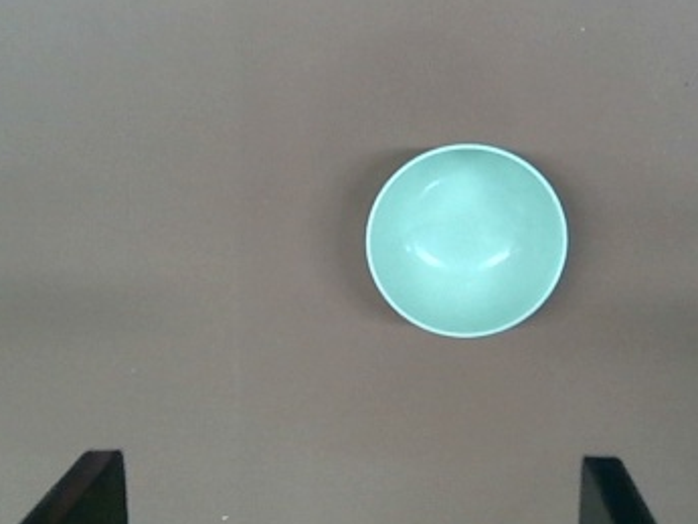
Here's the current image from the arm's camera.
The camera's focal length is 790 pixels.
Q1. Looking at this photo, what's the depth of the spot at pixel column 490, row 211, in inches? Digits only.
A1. 22.3

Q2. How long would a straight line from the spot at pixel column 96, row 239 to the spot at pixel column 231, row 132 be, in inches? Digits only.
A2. 5.3

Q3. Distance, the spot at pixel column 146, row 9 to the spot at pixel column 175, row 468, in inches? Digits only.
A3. 14.1

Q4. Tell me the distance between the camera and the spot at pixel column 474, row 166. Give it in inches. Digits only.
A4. 21.4

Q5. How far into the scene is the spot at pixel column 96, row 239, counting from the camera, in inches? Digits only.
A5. 23.7

